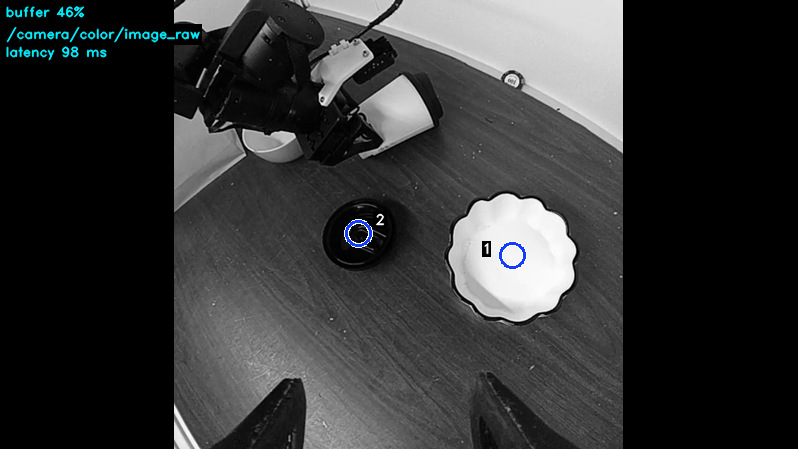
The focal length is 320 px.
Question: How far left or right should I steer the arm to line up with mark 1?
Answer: right: 14.0 centimetres

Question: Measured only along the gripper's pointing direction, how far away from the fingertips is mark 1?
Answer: about 22.6 centimetres

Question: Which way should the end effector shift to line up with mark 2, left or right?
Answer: left

